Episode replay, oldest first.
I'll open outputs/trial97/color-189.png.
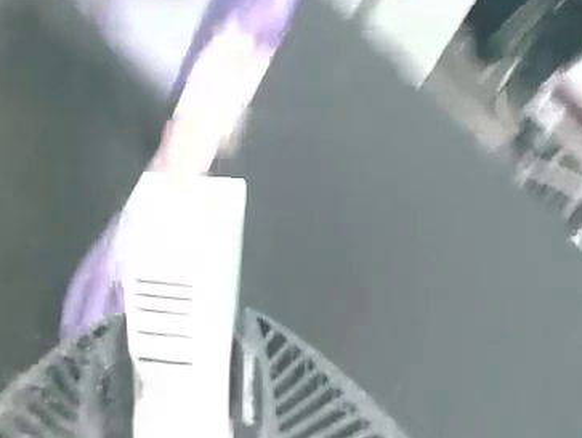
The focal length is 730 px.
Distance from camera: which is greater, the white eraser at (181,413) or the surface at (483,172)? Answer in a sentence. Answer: The surface at (483,172) is the more distant one.
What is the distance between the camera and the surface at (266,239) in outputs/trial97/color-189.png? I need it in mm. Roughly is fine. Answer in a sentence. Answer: I'd estimate 348 millimetres.
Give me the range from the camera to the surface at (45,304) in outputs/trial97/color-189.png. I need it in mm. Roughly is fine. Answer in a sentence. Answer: The surface at (45,304) in outputs/trial97/color-189.png sits about 290 millimetres away.
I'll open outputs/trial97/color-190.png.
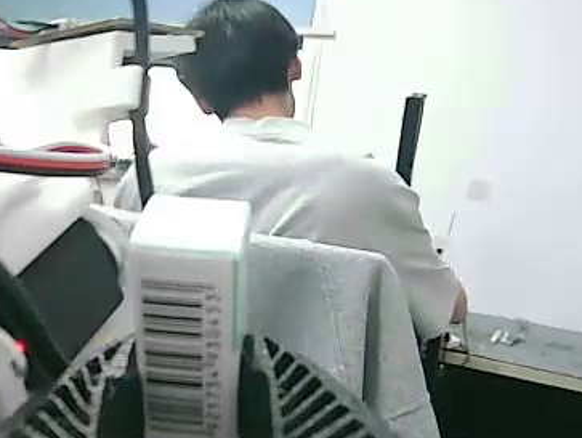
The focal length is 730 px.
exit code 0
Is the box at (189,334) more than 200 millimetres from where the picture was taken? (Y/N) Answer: N
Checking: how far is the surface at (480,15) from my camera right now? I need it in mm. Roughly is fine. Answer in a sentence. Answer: I'd estimate 2019 millimetres.
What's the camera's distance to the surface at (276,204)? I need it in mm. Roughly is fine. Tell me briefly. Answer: Close to 847 millimetres.
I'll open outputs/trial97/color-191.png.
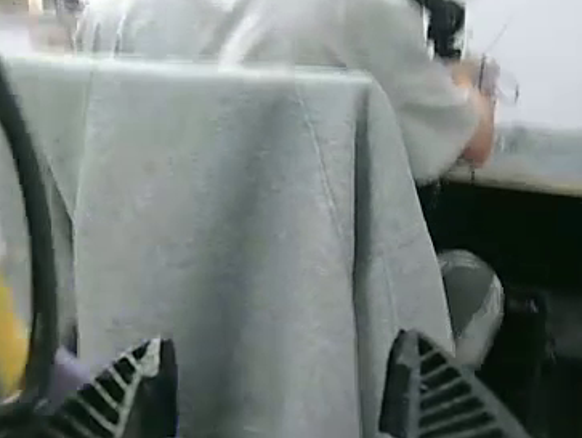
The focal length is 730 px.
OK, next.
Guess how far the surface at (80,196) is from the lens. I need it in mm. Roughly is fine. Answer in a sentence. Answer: The surface at (80,196) sits about 611 millimetres away.
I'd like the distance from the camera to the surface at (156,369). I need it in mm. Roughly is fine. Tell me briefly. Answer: Roughly 117 millimetres.
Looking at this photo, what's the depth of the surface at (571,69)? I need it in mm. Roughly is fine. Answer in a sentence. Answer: The surface at (571,69) sits about 1811 millimetres away.
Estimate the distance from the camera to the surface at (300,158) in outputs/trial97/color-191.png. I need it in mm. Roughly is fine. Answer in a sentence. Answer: It's roughly 572 millimetres from the lens.
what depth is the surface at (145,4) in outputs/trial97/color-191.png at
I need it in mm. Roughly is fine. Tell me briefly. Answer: Roughly 771 millimetres.
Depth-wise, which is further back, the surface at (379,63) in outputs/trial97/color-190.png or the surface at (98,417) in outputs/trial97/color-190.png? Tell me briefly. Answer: The surface at (379,63) in outputs/trial97/color-190.png, I'd say.
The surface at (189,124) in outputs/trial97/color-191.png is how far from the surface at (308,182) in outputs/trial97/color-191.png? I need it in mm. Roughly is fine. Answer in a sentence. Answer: That's roughly 106 millimetres.
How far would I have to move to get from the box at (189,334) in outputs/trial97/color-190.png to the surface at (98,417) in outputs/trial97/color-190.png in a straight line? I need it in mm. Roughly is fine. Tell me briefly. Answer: Around 21 millimetres.
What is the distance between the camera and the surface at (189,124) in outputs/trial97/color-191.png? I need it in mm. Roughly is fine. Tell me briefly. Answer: Somewhere near 582 millimetres.
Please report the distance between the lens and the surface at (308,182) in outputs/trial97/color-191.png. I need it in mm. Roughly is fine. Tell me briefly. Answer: 575 millimetres.
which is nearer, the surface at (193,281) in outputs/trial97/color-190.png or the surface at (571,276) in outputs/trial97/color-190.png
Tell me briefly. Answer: The surface at (193,281) in outputs/trial97/color-190.png, I think.
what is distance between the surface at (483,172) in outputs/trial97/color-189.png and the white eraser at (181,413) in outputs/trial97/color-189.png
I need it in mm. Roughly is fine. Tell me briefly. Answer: About 334 millimetres.
